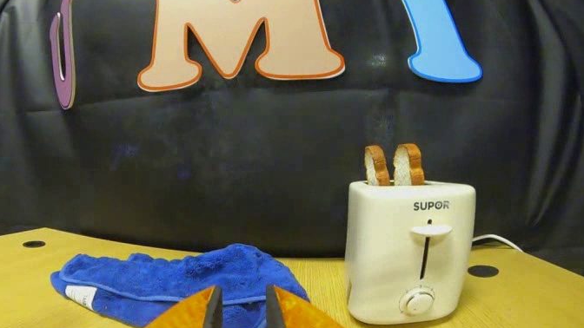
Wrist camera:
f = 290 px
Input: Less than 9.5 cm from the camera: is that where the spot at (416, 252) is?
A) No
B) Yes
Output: A
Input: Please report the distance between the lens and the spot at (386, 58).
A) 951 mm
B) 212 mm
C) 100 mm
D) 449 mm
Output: D
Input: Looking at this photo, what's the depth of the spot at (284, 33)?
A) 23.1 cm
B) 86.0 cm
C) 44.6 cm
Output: C
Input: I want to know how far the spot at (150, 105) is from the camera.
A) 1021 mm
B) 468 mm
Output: B
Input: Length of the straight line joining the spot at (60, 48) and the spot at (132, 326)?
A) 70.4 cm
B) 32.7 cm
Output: A
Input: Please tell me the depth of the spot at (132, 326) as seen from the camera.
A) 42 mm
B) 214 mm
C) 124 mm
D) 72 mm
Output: B
